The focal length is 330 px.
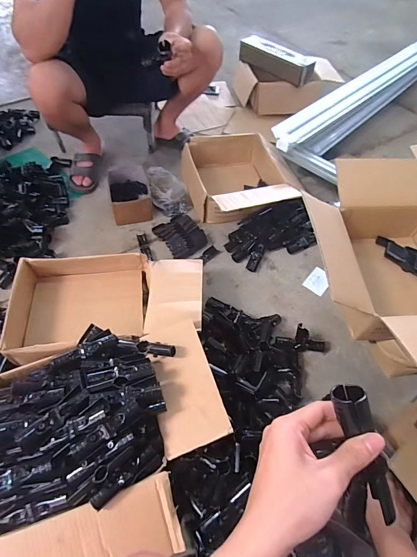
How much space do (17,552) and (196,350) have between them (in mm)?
452

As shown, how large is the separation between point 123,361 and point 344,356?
1.940ft

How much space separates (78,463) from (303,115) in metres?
1.250

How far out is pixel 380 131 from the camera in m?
1.474

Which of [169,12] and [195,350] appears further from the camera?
[169,12]

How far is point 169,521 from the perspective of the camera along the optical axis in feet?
1.928

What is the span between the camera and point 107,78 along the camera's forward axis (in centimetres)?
122.3

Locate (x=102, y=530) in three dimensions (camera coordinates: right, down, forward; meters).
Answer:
(-0.184, 0.436, 0.565)

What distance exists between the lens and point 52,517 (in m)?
0.566

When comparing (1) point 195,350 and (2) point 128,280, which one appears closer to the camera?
(1) point 195,350

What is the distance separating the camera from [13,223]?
1024mm

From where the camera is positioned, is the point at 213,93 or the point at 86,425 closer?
the point at 86,425

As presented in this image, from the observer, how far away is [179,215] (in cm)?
116.9

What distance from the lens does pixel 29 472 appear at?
0.550m

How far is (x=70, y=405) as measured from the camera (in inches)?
23.35

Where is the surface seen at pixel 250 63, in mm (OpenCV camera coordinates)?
(201, -1038, 1578)

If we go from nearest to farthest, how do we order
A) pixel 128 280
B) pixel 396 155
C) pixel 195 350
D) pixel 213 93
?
pixel 195 350 < pixel 128 280 < pixel 396 155 < pixel 213 93

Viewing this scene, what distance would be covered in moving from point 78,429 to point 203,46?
112.5 cm

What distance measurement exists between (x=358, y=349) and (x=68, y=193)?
3.804ft

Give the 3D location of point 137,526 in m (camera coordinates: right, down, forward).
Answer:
(-0.126, 0.437, 0.577)

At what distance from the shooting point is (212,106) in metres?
1.586

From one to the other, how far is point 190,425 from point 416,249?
776 mm

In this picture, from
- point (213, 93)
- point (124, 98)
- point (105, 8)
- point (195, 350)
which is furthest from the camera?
point (213, 93)
